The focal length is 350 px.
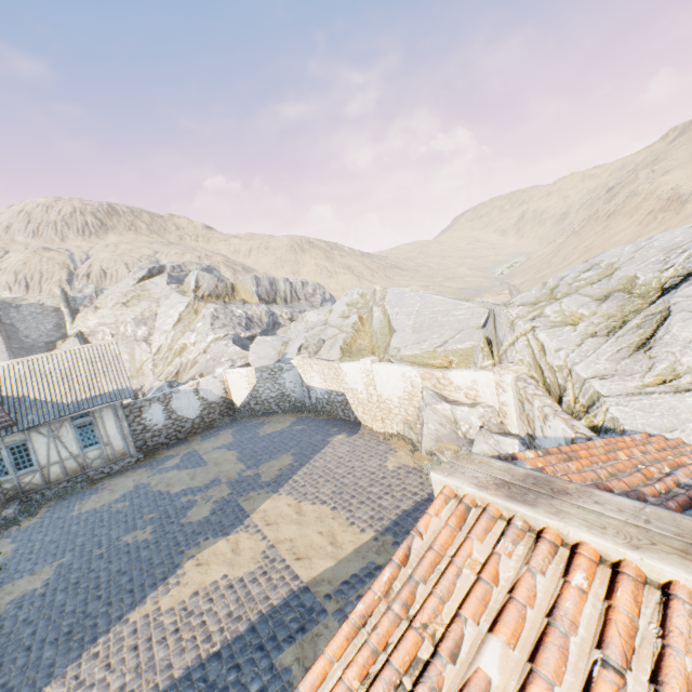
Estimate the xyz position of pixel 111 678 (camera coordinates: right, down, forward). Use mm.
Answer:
(-4445, 6314, 6570)

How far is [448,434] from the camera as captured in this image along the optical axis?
11336 millimetres

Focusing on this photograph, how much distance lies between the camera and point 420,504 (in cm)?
967

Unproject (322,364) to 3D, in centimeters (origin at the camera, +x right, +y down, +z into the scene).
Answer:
(-122, 99, 1817)

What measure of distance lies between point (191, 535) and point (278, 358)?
554 inches

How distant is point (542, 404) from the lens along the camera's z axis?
7336mm

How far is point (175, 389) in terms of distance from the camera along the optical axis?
1997 cm

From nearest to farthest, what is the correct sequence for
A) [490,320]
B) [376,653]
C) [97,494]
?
[376,653]
[490,320]
[97,494]

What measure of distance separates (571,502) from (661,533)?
1.39ft

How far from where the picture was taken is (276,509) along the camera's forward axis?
10.9 metres

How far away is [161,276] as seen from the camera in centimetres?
4803

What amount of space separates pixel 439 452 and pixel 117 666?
943 centimetres

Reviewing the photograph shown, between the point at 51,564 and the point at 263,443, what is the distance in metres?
8.15

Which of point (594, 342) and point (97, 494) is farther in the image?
point (97, 494)

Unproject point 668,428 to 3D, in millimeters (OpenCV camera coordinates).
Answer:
(5699, 1461, 6109)

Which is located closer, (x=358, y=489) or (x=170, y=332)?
(x=358, y=489)

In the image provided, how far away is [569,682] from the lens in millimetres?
1515

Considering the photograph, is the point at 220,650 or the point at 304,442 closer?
the point at 220,650

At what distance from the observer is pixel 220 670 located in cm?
627

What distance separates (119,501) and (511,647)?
16486mm

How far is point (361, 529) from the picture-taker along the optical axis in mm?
9180

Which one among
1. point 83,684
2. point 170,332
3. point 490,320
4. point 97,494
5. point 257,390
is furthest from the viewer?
point 170,332

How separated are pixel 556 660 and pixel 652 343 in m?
8.76
